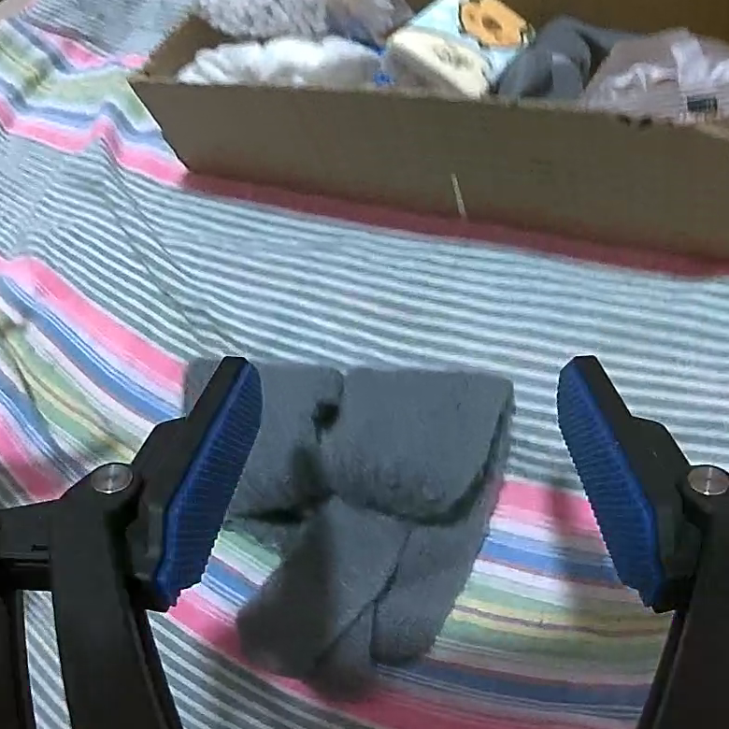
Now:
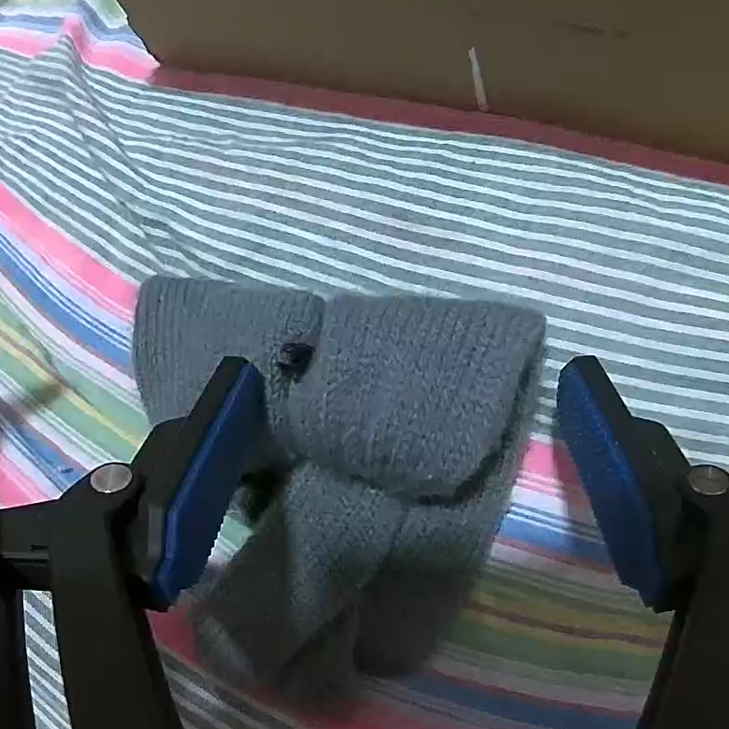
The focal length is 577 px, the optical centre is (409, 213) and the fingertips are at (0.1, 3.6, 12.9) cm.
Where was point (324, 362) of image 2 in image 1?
[345, 417]
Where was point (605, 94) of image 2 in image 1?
[559, 207]
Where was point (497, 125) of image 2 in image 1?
[475, 231]
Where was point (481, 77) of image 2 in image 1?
[461, 194]
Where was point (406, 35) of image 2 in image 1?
[400, 163]
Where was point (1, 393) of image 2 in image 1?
[66, 450]
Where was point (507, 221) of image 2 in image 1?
[483, 311]
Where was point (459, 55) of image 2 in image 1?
[443, 177]
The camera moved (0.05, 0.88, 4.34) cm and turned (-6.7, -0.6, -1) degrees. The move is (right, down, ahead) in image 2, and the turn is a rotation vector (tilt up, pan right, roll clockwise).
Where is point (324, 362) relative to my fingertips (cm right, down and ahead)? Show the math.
Match in image 1: (345, 417)
Lens distortion: small
Without the rotation = (345, 417) rotated by (6.7, 0.6, 1) degrees = (350, 343)
Parallax in x = 350 - 324 = 26 px
Pixels from centre = 350 - 409 = -59 px
Depth = (focal length * move right - pixels from centre * move ahead) / parallax = (577 * 0.05 - (-59) * 4.34) / 26 = (28.85 - (-256.06)) / 26 = 284.91 / 26 = 11.0 cm
Right of the camera = (x - centre x) * depth / focal length = (324 - 409) * 11.0 / 577 = -1.6 cm
Down from the camera = (y - centre y) * depth / focal length = (362 - 213) * 11.0 / 577 = 2.8 cm
Offset = (right, down, depth) - fingertips = (-1.6, 2.8, 11.0) - (0.1, 3.6, 12.9) = (-1.7, -0.8, -1.9) cm
Would closing now pinch that exact spot? maybe
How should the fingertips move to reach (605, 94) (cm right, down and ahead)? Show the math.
Match in image 1: (559, 207)
Lens distortion: too large to triangulate
Depth by eye ≈ 14.9 cm
Right of the camera ≈ 5.4 cm
Down from the camera ≈ -3.3 cm
Offset = (right, down, depth) - fingertips = (5.4, -3.3, 14.9) - (0.1, 3.6, 12.9) = (5.3, -6.9, 2.0) cm
Would closing now pinch that exact spot? no
